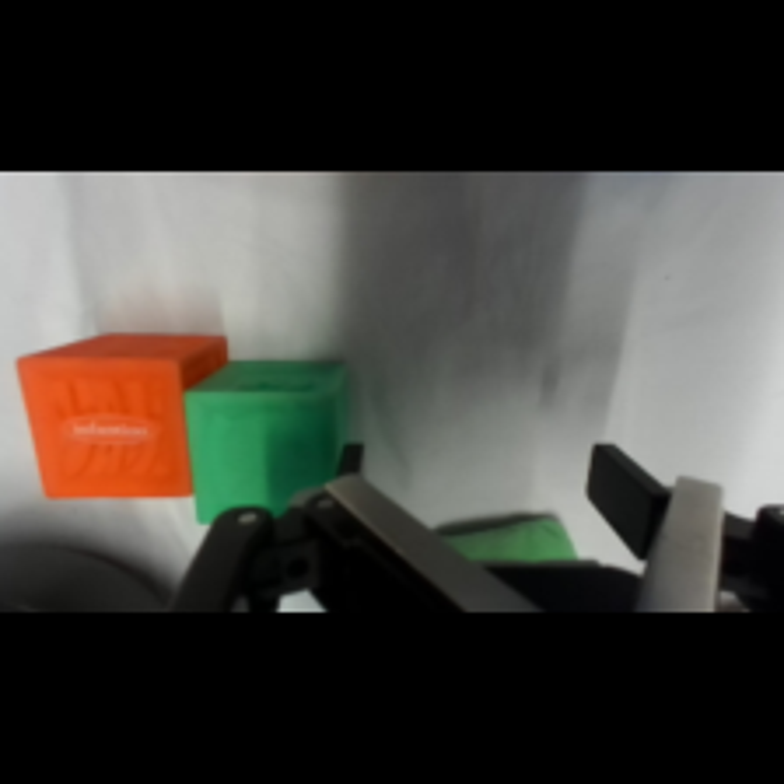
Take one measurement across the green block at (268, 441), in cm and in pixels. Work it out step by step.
Real span ≈ 5.5 cm
Endpoints: (190, 441), (344, 441)
Span in pixels = 344 - 190 = 154 px
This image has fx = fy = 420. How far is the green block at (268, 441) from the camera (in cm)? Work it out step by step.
Depth = focal length × real span / span in pixels = 420 × 5.5 / 154 = 15.0 cm
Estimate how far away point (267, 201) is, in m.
0.176
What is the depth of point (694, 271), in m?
0.193
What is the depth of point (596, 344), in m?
0.200
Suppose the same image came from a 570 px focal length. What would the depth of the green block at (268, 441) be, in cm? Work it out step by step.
Depth = focal length × real span / span in pixels = 570 × 5.5 / 154 = 20.4 cm
